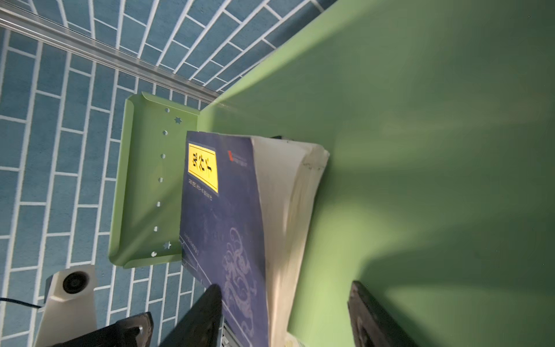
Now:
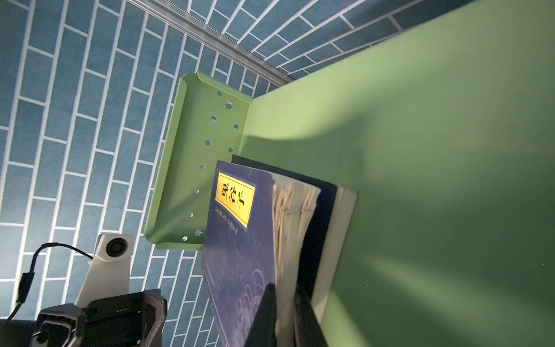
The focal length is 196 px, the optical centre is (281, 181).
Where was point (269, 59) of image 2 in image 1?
[208, 84]
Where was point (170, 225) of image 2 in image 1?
[136, 243]
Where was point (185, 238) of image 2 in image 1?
[153, 253]
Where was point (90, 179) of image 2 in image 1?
[16, 239]
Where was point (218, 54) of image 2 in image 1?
[156, 85]
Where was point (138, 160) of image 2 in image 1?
[78, 204]
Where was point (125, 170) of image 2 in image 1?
[62, 219]
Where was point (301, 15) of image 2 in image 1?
[230, 41]
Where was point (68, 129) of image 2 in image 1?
out of view
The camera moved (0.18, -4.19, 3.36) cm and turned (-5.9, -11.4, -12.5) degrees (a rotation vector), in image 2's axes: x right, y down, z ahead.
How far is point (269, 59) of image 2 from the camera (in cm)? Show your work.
Match in image 1: (208, 84)
Lens distortion: small, but non-square pixels can throw off triangulation
Estimated depth ≈ 54.9 cm
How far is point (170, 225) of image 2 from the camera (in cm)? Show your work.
Match in image 1: (136, 243)
Lens distortion: small
Corrected for the turn = (136, 243) rotated by (5.9, 11.4, 12.5) degrees = (185, 191)
Shift in y = 191 - 225 = -34 px
Pixels from centre = 191 - 181 = 10 px
Depth = (focal length × move down - pixels from centre × move ahead) / shift = (196 × (-4.19) - 10 × 3.36) / (-34) = (-821.24 - 33.6) / (-34) = -854.84 / (-34) = 25.1 cm
